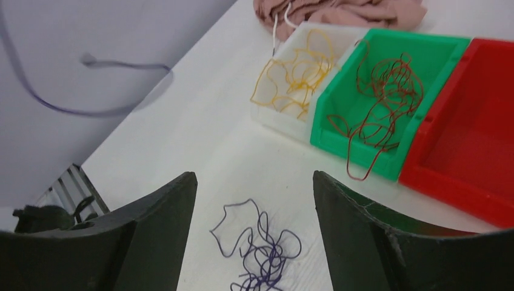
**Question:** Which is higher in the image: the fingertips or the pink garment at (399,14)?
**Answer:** the pink garment at (399,14)

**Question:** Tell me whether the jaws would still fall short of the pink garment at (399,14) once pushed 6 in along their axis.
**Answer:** yes

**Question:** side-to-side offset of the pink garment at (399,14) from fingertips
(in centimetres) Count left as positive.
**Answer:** -22.8

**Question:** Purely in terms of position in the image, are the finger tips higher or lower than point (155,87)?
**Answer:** lower

